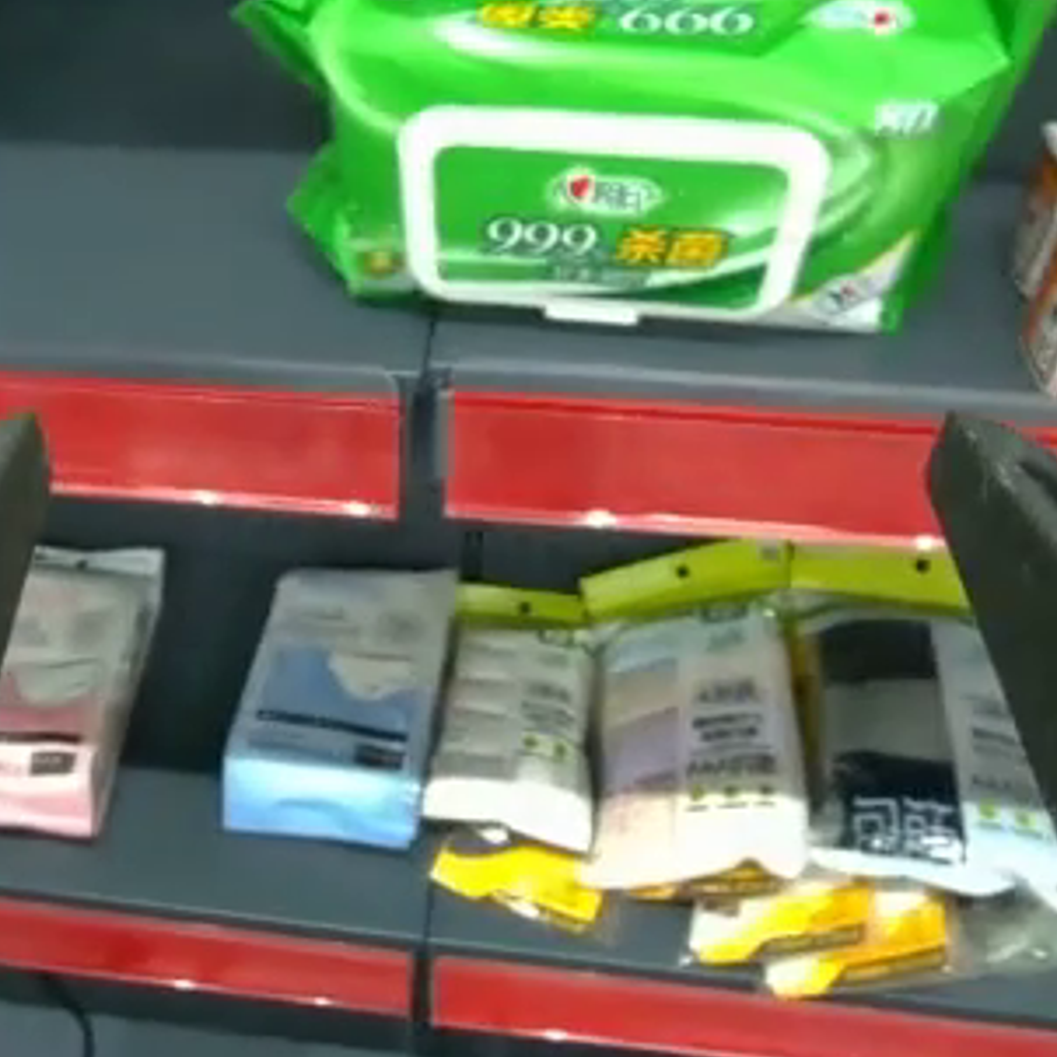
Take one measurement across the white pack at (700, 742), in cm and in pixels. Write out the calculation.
Actual span ≈ 10.9 cm
Opposite edges: (605, 749), (797, 736)
Apparent span = sqrt((797 - 605)^2 + (749 - 736)^2) = 192 px
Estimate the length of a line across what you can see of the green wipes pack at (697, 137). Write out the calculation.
Actual span ≈ 18.0 cm
Opposite edges: (329, 144), (987, 133)
Apparent span = sqrt((987 - 329)^2 + (144 - 133)^2) = 658 px
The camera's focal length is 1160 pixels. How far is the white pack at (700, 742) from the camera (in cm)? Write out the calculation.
Distance from the camera = focal length * actual span / apparent span = 1160 * 10.9 / 192 = 65.9 cm
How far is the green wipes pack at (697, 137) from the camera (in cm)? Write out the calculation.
Distance from the camera = focal length * actual span / apparent span = 1160 * 18.0 / 658 = 31.7 cm
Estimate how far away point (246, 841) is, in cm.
69.9
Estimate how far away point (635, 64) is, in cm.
30.1
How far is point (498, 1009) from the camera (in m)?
0.648
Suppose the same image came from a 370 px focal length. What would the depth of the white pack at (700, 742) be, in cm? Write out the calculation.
Distance from the camera = focal length * actual span / apparent span = 370 * 10.9 / 192 = 21.0 cm
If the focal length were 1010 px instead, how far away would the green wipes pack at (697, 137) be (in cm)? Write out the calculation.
Distance from the camera = focal length * actual span / apparent span = 1010 * 18.0 / 658 = 27.6 cm
